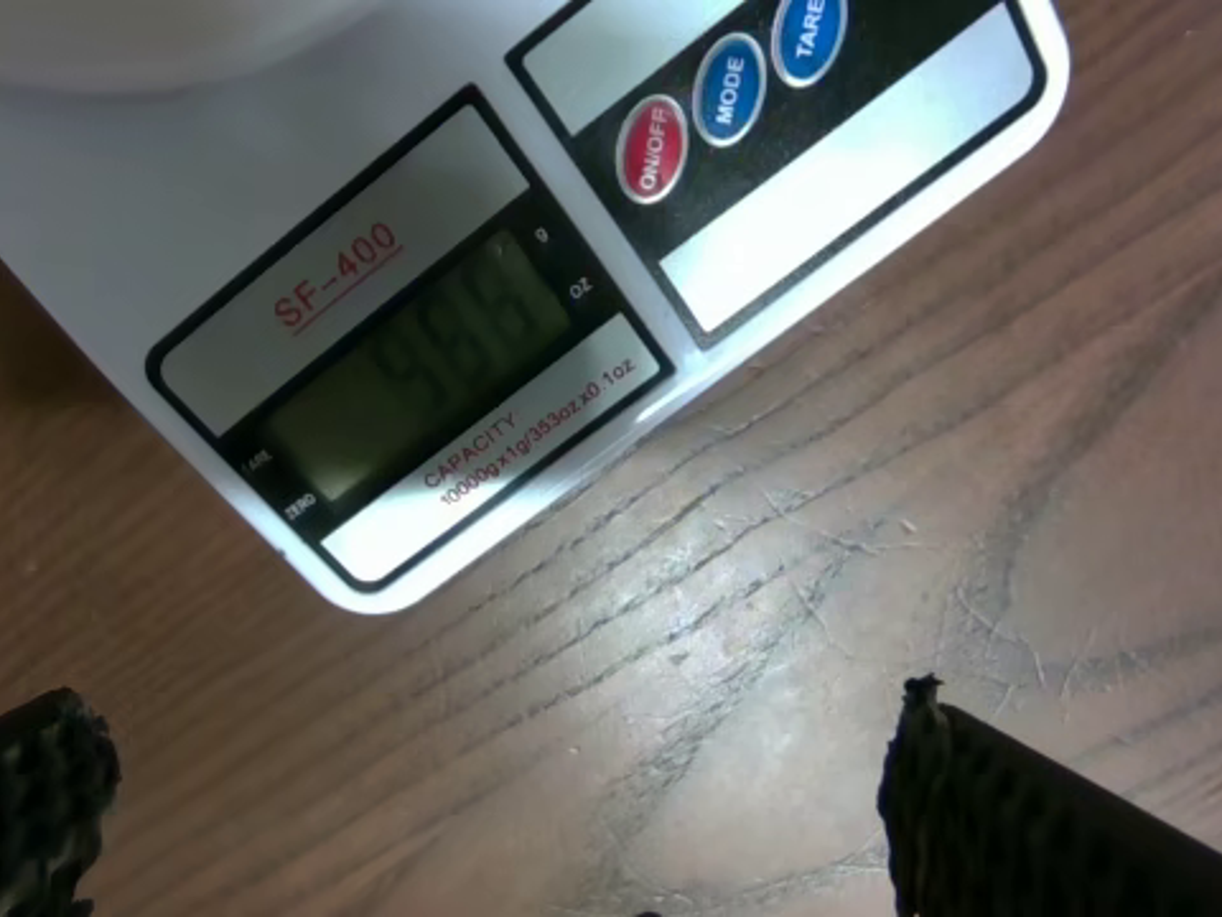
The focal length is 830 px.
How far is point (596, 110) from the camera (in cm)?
12.5
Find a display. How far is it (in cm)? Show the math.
Pixel: (439, 360)
Endpoints: (295, 469), (542, 281)
Apparent size = sqrt((542 - 295)^2 + (469 - 281)^2) = 310 px
Real size: about 5.2 cm
Distance from the camera = focal length * real size / apparent size = 830 * 5.2 / 310 = 13.9 cm
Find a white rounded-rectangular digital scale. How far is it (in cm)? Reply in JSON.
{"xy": [411, 255], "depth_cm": 13.0}
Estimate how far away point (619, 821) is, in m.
0.181
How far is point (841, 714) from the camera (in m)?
0.175
